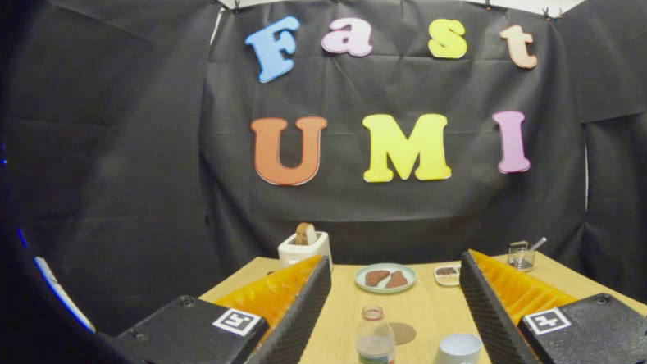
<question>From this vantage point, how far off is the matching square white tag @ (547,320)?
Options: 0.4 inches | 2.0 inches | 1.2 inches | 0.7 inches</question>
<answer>2.0 inches</answer>
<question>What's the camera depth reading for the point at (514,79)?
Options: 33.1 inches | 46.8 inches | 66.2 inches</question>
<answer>33.1 inches</answer>
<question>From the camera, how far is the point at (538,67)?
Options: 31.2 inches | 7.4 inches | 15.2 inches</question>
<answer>31.2 inches</answer>
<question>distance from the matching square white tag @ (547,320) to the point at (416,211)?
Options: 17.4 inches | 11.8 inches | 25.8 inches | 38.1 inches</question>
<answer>38.1 inches</answer>
